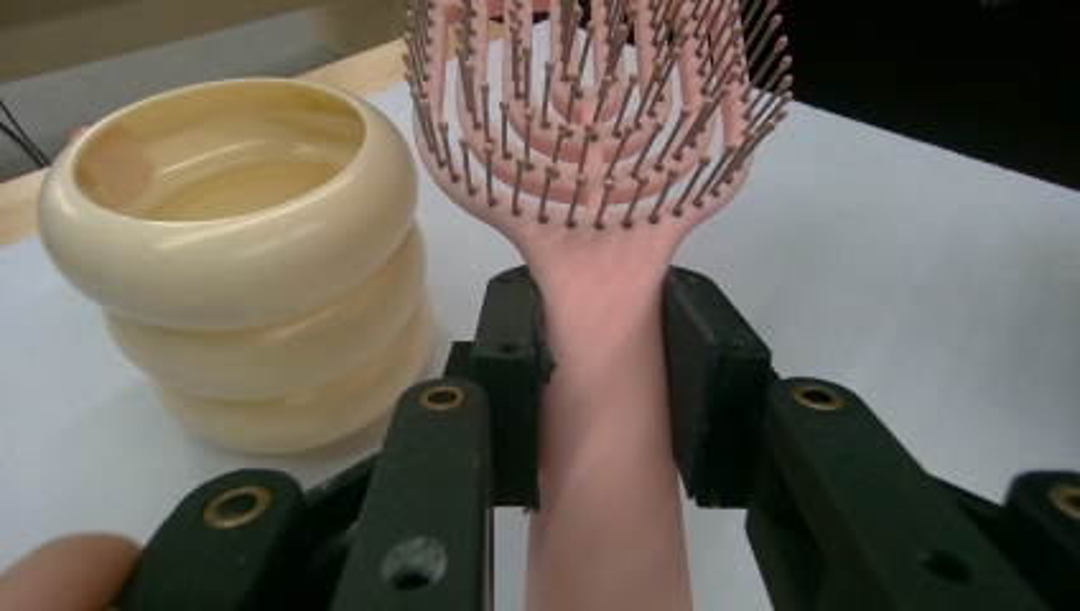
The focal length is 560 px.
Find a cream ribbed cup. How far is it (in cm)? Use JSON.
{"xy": [230, 230], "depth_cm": 13.6}
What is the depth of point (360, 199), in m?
0.154
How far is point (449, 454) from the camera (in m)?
0.062
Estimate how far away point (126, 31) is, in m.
1.167
